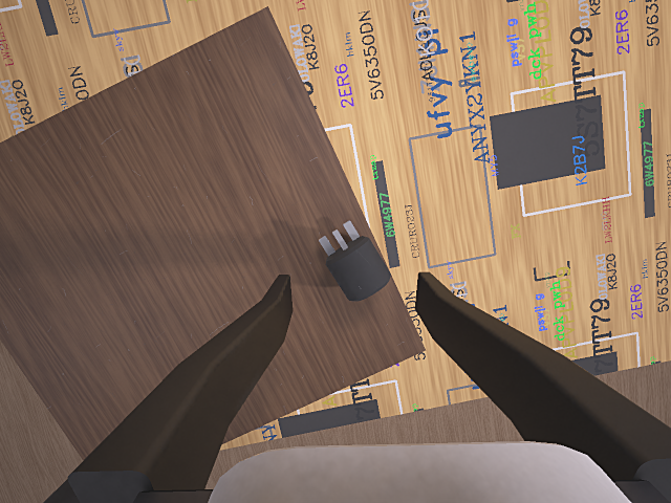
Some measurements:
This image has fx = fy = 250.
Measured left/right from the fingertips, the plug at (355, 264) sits 0.4 cm right.
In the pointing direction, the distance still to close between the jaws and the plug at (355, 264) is 3.1 cm.
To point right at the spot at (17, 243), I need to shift 26.2 cm left and 0.7 cm up.
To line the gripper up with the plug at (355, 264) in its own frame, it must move 0.4 cm up.
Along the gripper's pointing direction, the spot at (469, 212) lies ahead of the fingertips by 8.4 cm.
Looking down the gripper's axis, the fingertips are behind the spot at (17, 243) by 7.2 cm.
